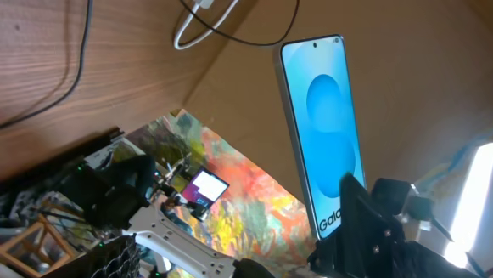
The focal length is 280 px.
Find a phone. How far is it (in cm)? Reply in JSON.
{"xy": [311, 62], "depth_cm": 18.8}
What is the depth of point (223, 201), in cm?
286.3
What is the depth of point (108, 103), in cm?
47.3
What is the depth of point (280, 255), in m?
3.10
